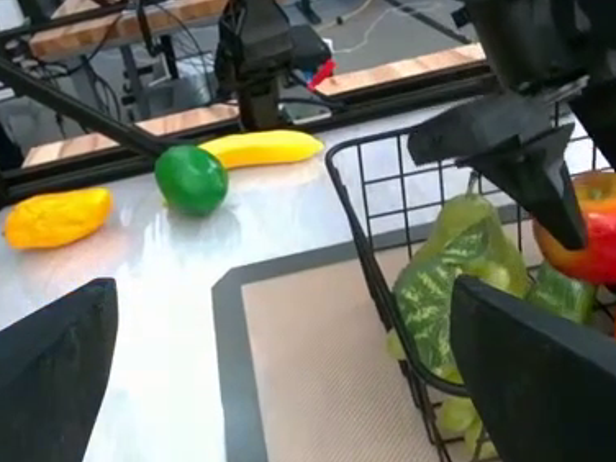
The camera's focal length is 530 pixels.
Q1. Give me the width of the dark round fruit located at (190, 172), please. [cm]
A1. 7.3 centimetres

Q2. How far back from the lens is the dark round fruit located at (190, 172), in cm?
A2. 54.4 centimetres

